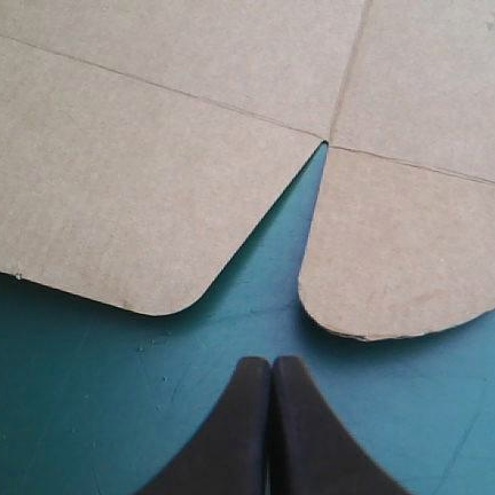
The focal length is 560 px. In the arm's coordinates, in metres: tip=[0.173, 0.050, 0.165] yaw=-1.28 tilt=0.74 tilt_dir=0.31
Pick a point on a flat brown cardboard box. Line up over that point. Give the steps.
Flat brown cardboard box: pixel (127, 103)
Where the gripper would land: (269, 428)
Error right in the image ≈ -0.063 m
Error up in the image ≈ 0.132 m
Image right, in the arm's axes = (cos(yaw), sin(yaw)) = (cos(-1.28), sin(-1.28)) = (0.287, -0.958)
Image up, in the arm's axes = (-sin(yaw), cos(yaw)) = (0.958, 0.287)
Move = error right * image right + error up * image up = -0.063 * (0.287, -0.958) + 0.132 * (0.958, 0.287) = (0.108, 0.098) m
New position = tip + move = (0.173, 0.050) + (0.108, 0.098) = (0.281, 0.148) m
Length of the move = sqrt(0.108^2 + 0.098^2) = 0.146 m
Lined up before moving (within 0.02 m)? 0.146 >= 0.02, so no
